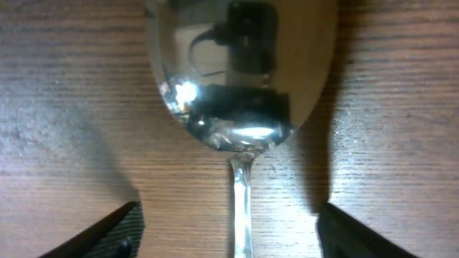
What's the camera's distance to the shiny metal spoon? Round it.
It's about 2 inches away.
